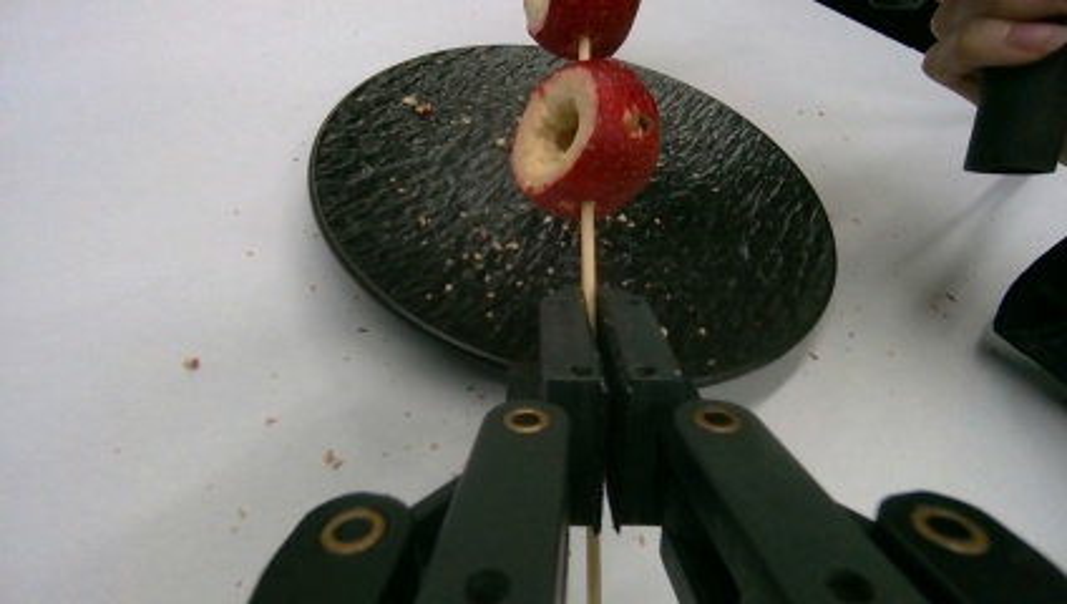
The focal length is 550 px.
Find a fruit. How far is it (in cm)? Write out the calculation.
Position in the image: (587, 134)
Edge pixels: (585, 61), (585, 200)
Apparent size = 200 - 61 = 139 px
True size ≈ 2.5 cm
Depth = focal length * true size / apparent size = 550 * 2.5 / 139 = 9.9 cm
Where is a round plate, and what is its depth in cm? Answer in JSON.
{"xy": [715, 245], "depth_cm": 22.2}
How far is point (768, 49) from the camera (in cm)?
39.7
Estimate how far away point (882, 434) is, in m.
0.187
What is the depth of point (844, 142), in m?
0.323
